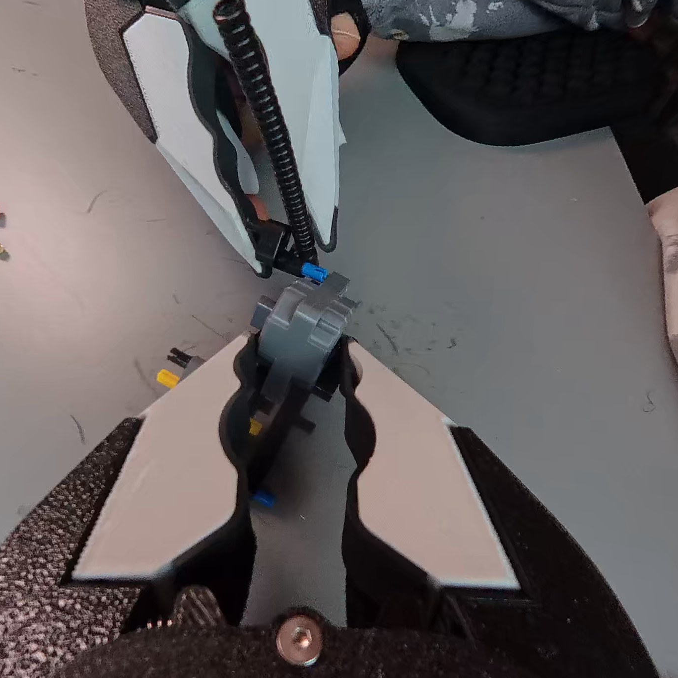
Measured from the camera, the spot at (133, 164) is 8.9 in away.
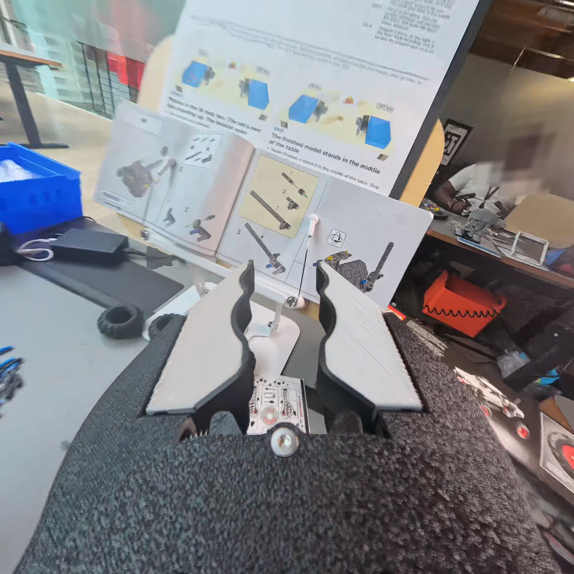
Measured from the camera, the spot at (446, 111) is 107.4 in away.
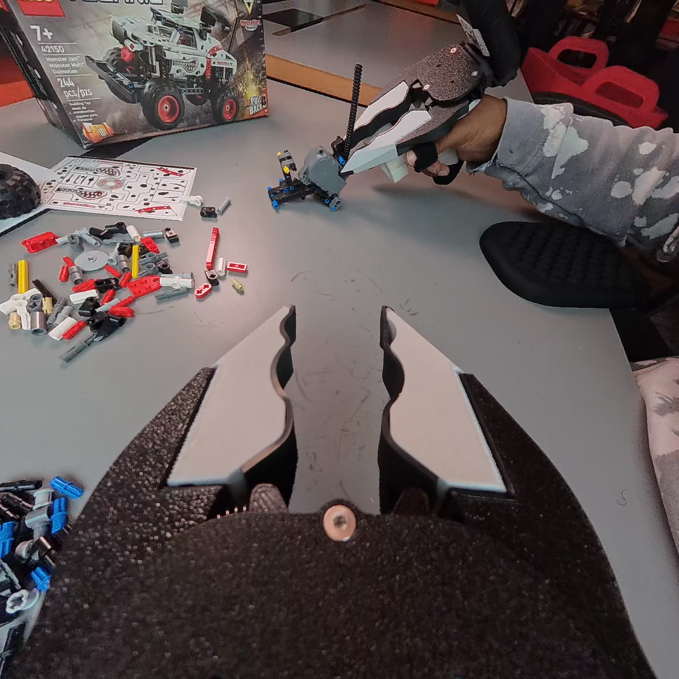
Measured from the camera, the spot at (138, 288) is 8.9 in away.
